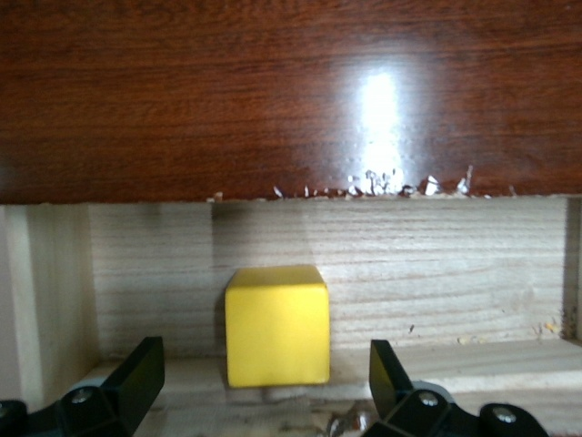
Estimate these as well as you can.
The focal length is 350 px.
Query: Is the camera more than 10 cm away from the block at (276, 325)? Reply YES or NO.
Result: YES.
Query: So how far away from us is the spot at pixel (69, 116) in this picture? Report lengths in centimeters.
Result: About 12.1 cm.
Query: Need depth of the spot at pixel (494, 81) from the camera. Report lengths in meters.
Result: About 0.127 m.
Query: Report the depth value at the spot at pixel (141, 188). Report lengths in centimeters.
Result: About 12.2 cm.
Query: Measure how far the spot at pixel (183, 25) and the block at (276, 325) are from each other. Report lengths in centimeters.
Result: About 13.0 cm.
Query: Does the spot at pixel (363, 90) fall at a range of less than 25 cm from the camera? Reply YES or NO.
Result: YES.
